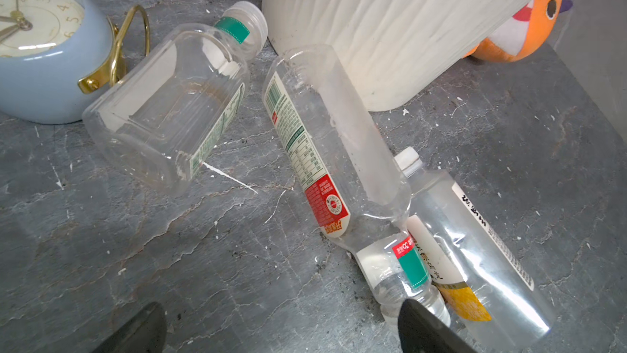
Question: Should a hand pushing the long bottle near (346, 169) toward the gripper rest on its left side, camera's view?
Answer: No.

Question: The arm nudges the clock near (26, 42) directly toward the long bottle near (346, 169). In which image direction does the clock move, left or right?
Answer: Right.

Question: To bring the clock to the middle of the view, should the image content be dragged left or right?
Answer: Right.

Question: If someone viewed this photo upside down, would the long bottle near (346, 169) look lower than the clock to them?
Answer: No.

